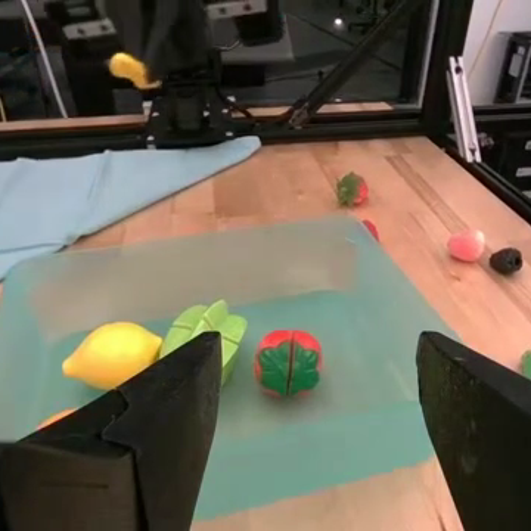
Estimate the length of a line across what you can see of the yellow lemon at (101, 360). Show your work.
Physical size ≈ 5.2 cm
Endpoints: (76, 378), (147, 331)
Size in pixels = √((147 - 76)² + (378 - 331)²) = 85 px
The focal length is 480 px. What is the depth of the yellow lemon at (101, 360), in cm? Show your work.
Distance = focal length · physical size / size in pixels = 480 · 5.2 / 85 = 29.4 cm
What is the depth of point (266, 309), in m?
0.39
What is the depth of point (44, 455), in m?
0.04
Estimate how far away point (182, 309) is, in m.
0.38
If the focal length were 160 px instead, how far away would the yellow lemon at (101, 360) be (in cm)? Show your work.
Distance = focal length · physical size / size in pixels = 160 · 5.2 / 85 = 9.8 cm
